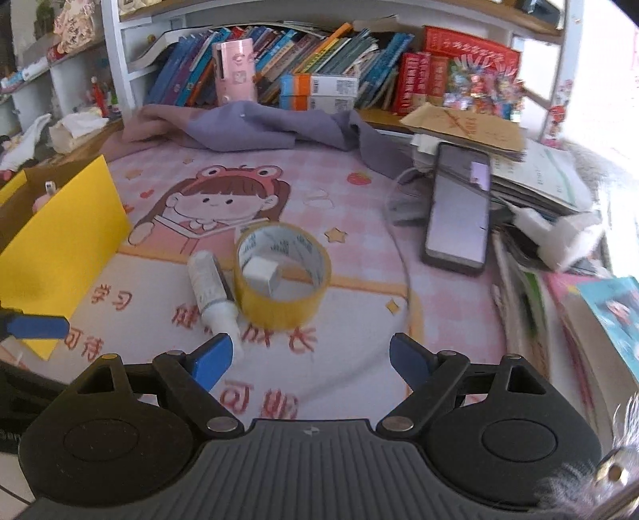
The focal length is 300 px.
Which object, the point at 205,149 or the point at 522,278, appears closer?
the point at 522,278

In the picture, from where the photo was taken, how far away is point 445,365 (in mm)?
80

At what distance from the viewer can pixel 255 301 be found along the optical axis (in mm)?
227

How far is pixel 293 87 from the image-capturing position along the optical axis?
0.488 metres

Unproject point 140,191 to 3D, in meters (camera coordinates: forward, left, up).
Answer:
(0.419, 0.275, 0.122)

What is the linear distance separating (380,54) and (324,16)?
0.207m

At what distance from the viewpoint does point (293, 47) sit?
48.7 centimetres

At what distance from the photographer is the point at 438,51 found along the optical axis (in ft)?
1.438

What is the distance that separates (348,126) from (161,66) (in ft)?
1.792

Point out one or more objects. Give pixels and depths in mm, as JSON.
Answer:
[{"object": "small white cube-shaped block", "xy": [262, 276], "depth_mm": 262}, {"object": "dark smartphone", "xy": [459, 212], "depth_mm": 303}]

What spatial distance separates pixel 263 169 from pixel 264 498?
1.500 ft

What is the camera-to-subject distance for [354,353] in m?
0.237

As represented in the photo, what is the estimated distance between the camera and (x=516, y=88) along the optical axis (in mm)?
405

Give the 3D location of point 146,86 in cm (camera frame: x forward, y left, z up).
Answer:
(59.5, 43.2, 47.5)

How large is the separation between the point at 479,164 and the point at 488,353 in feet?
0.736

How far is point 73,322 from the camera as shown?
24.7 centimetres

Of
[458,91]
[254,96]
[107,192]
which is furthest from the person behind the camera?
[254,96]
